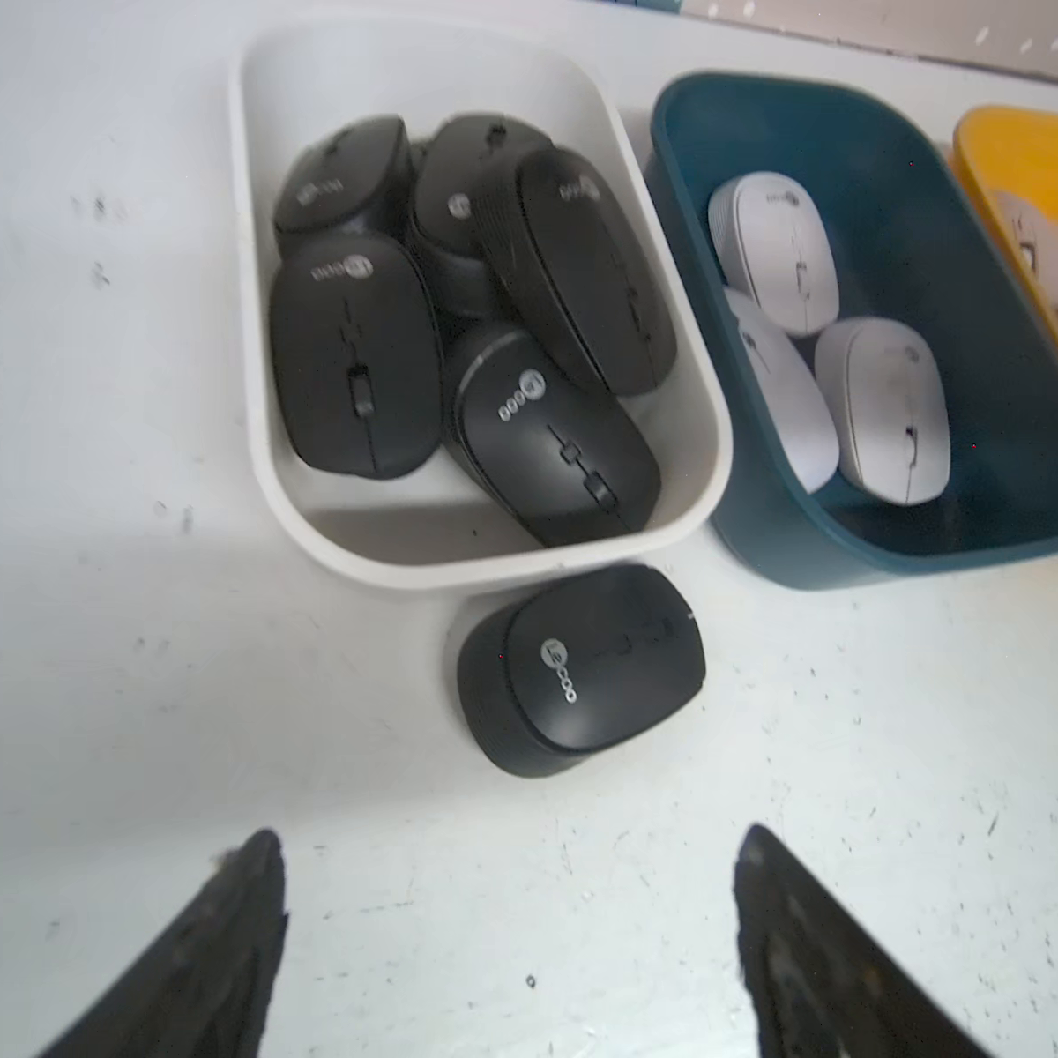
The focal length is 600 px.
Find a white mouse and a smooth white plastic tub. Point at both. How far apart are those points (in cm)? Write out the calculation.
White mouse: at (877, 372), depth ~ 28.9 cm
Smooth white plastic tub: at (425, 56), depth ~ 27.9 cm
Gap in the image plane ~ 25.7 cm
Depth gap = 28.9 - 27.9 = 1.0 cm
Distance = sqrt(gap in the image plane**2 + depth gap**2) = sqrt(25.7**2 + 1.0**2) = 25.7 cm
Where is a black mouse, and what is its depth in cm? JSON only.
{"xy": [584, 663], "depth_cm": 20.6}
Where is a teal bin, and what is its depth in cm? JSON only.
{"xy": [1024, 501], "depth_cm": 26.6}
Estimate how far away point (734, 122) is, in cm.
31.2
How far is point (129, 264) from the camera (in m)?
0.266
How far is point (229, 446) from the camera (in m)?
0.243
